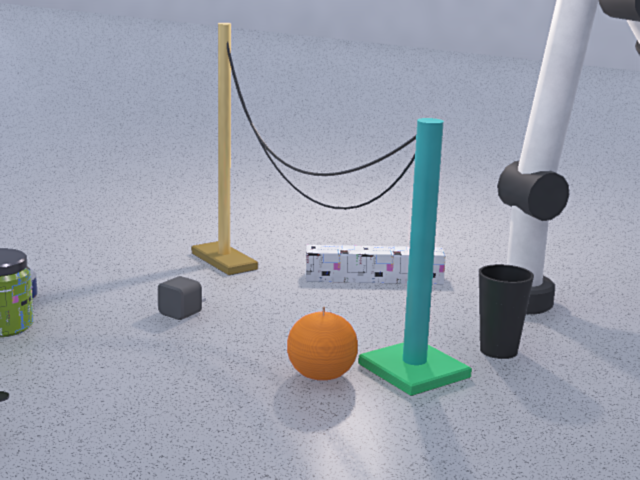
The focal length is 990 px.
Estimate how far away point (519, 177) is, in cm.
131.6
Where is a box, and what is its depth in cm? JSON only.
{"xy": [364, 264], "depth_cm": 143.6}
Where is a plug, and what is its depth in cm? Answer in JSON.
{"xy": [180, 297], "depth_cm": 127.6}
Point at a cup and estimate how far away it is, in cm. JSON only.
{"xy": [502, 308], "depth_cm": 118.0}
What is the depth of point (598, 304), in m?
1.392
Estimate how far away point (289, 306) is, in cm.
134.9
